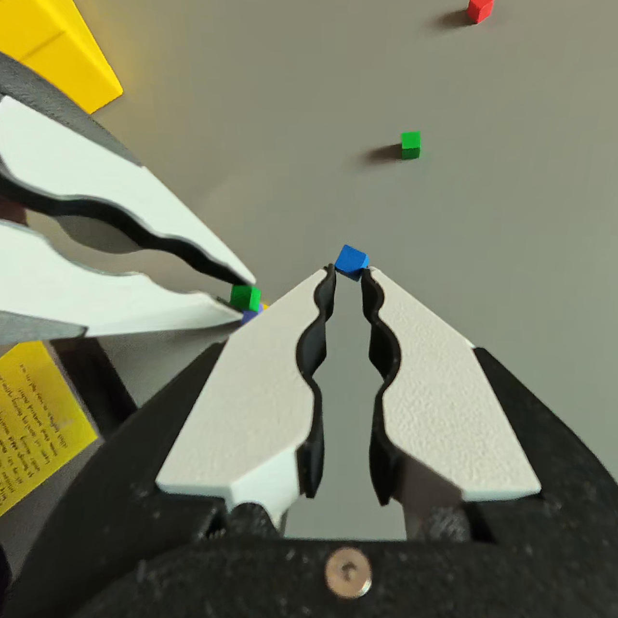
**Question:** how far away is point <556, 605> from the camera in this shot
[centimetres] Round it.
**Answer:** 4

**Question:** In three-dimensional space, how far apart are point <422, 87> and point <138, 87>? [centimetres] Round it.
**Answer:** 18

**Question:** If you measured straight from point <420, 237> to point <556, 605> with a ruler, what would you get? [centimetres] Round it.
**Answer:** 18

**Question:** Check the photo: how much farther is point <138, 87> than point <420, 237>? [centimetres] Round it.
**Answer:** 6

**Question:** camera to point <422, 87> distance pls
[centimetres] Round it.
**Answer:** 22

